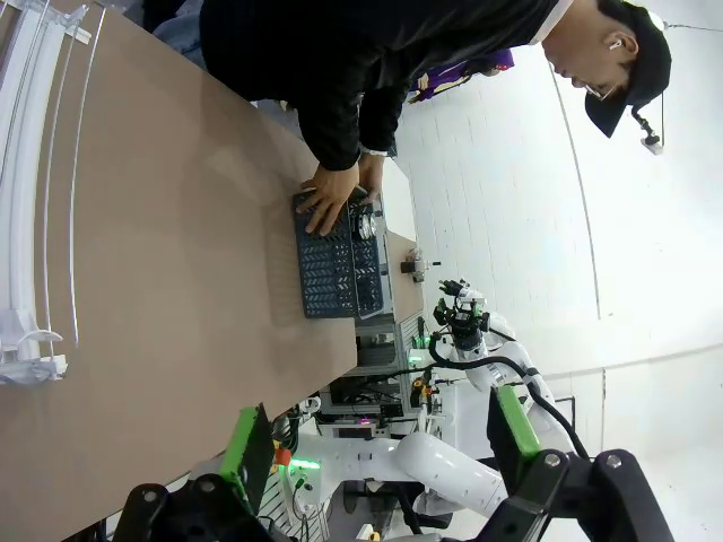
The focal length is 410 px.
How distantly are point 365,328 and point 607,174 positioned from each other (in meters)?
2.96

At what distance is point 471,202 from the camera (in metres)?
4.13

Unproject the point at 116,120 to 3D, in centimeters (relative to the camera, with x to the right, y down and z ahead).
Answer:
(-30.2, -20.5, 39.3)

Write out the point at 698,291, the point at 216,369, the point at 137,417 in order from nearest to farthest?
1. the point at 137,417
2. the point at 216,369
3. the point at 698,291

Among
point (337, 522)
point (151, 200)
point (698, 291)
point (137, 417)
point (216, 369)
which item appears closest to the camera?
point (137, 417)

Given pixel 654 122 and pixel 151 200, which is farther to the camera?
pixel 654 122

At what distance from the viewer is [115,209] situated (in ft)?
1.30

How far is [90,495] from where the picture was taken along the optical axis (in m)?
0.31

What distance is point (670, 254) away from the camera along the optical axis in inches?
132.45

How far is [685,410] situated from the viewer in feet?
10.65

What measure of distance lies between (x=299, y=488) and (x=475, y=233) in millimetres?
3598

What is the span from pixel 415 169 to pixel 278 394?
396.0 cm

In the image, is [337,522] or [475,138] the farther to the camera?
[475,138]

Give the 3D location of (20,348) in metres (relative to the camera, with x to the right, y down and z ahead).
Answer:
(-0.307, 0.049, 0.263)

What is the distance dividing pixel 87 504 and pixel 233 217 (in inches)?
18.96

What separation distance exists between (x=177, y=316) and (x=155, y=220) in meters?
0.13

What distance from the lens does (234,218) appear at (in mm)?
645

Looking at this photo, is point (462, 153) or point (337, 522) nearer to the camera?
point (337, 522)

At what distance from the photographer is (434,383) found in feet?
10.18

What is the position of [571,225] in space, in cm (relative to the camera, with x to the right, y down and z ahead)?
(204.1, -67.8, 376.9)

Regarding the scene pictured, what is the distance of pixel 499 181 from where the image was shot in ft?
13.20

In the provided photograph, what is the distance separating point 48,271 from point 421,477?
80.6 centimetres

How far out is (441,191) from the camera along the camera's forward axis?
4.24 m
